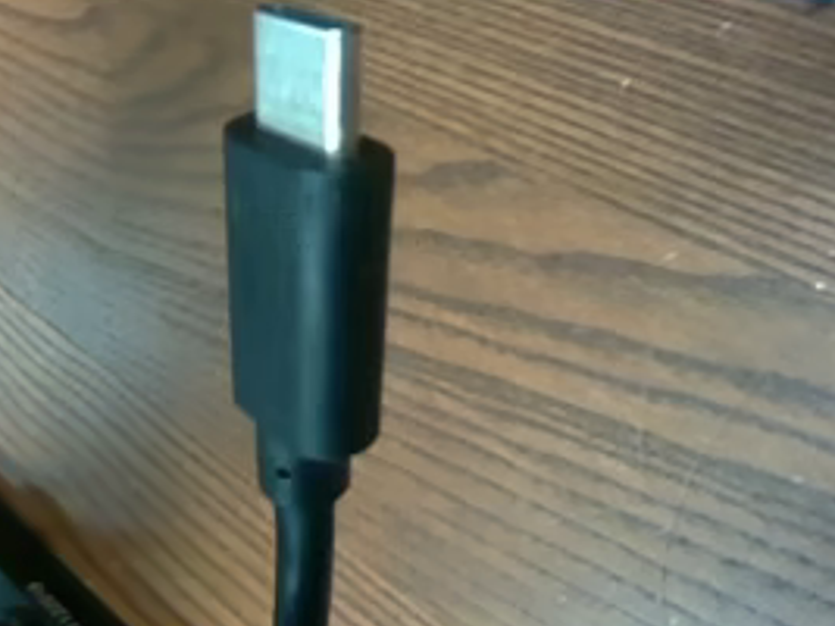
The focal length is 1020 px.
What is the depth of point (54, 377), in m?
0.394
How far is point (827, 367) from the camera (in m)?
0.211
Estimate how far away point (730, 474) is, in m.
0.225
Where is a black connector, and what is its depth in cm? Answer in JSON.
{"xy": [304, 167], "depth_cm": 7.4}
